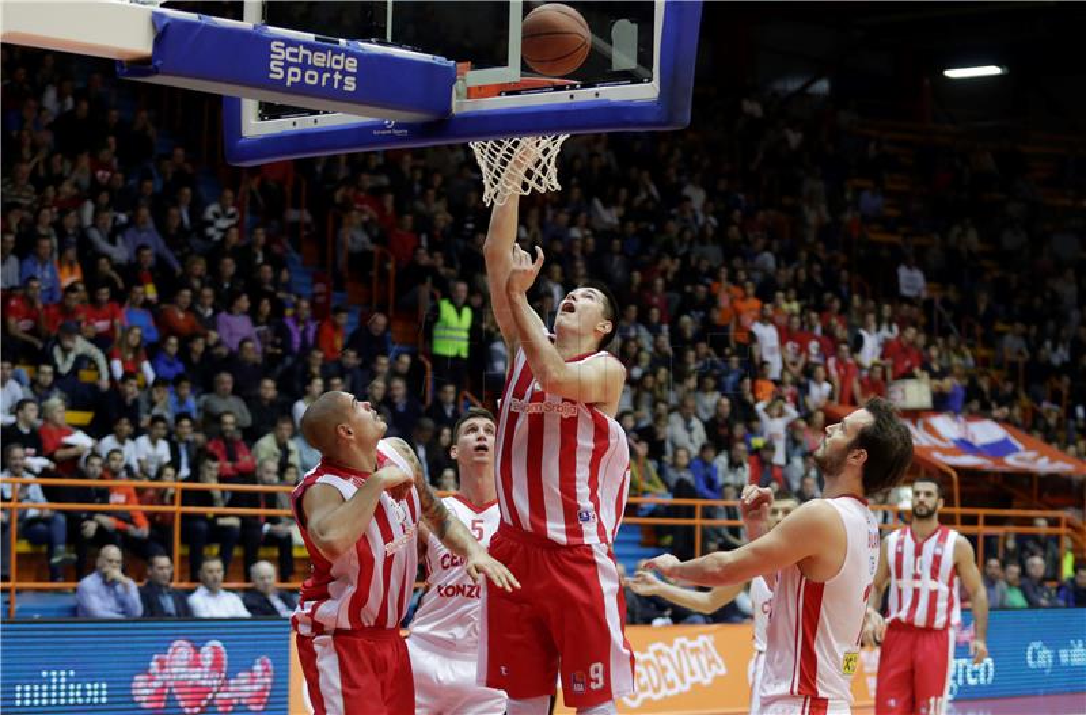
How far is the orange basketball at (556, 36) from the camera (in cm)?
614.5
